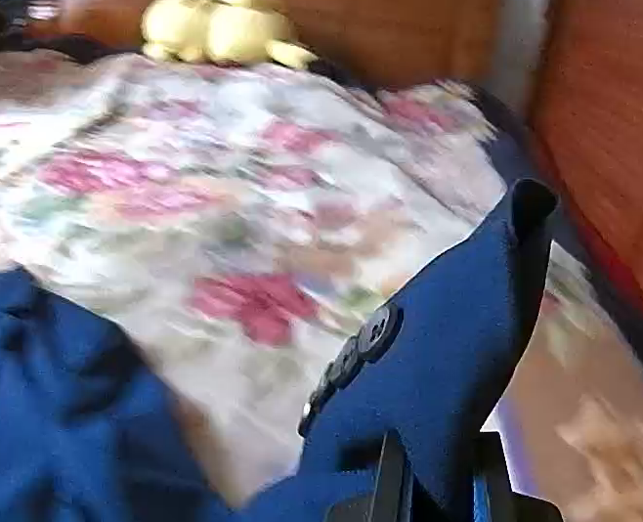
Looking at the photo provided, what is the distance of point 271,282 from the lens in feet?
1.997

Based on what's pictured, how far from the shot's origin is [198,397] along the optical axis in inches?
17.87

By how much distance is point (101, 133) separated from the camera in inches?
39.14

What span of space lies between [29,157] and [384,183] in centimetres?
55.3

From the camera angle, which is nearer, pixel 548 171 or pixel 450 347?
pixel 450 347

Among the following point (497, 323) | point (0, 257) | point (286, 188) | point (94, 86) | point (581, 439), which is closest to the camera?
point (497, 323)

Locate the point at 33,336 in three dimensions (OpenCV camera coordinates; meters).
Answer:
(-0.239, 0.057, 0.453)

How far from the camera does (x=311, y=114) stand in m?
1.118

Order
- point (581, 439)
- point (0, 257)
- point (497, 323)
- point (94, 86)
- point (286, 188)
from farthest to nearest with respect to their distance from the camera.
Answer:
point (94, 86)
point (286, 188)
point (0, 257)
point (581, 439)
point (497, 323)

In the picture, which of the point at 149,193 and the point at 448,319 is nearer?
the point at 448,319

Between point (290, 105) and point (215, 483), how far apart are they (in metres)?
0.910

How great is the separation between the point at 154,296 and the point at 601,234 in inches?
25.74

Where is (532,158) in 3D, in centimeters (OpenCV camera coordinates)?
(40.3, -20.3, 111.1)

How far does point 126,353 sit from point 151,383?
40 millimetres

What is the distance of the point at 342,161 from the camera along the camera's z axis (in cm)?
89.1

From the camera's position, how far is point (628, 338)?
48.2 centimetres

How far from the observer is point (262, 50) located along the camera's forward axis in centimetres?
142.1

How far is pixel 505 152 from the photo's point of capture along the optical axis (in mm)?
1109

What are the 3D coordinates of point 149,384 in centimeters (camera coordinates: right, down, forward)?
(-13.5, 9.2, 44.6)

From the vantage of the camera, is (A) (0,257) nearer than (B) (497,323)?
No

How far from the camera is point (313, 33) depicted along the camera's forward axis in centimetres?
163.9

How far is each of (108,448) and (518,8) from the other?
1.781m

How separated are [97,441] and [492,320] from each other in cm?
33.0
